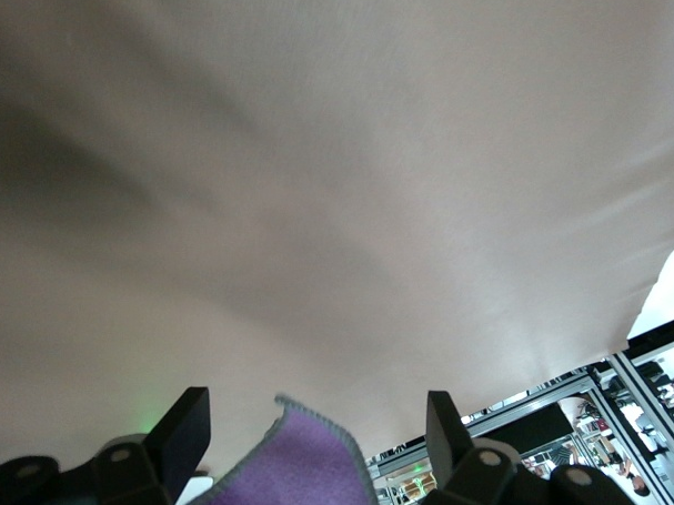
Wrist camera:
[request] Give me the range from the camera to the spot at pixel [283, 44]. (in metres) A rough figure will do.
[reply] 0.22 metres
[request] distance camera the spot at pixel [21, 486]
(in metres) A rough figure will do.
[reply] 0.10 metres
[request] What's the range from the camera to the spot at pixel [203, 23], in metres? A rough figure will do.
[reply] 0.20 metres
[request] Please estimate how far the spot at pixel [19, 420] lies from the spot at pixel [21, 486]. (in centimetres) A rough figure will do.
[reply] 44 centimetres
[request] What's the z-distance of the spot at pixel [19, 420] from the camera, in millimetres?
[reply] 440 millimetres
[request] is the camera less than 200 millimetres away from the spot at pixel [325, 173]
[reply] no
